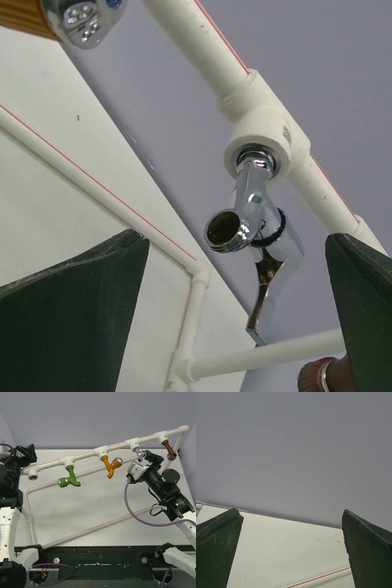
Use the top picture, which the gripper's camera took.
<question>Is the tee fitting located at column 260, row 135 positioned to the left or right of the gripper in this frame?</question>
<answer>right</answer>
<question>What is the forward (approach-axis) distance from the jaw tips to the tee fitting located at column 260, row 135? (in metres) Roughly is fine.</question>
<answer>approximately 0.06 metres</answer>
